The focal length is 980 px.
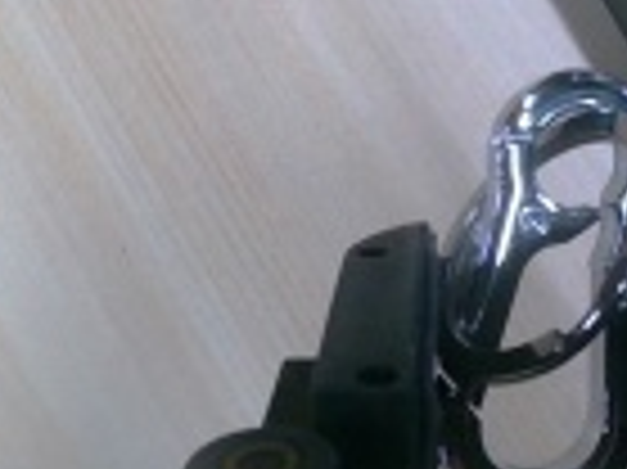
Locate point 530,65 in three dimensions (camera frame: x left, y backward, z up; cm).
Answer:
(-3.9, -17.4, 3.1)

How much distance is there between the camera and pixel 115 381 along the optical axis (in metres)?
0.192

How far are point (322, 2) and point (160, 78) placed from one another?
33mm

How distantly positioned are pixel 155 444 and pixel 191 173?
5.2 centimetres

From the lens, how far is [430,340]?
0.087 metres

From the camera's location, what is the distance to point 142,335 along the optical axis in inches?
7.49

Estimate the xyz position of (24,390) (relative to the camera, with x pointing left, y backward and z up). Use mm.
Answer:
(54, -195, -30)

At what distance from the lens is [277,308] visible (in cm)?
18.5

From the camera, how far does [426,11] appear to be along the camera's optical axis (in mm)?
177

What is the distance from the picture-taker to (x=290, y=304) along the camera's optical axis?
7.27 inches

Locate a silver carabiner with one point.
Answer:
(548, 286)

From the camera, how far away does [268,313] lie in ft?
0.609

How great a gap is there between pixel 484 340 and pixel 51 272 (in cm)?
11.3

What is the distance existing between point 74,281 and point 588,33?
0.347 ft

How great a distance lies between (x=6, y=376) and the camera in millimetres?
196
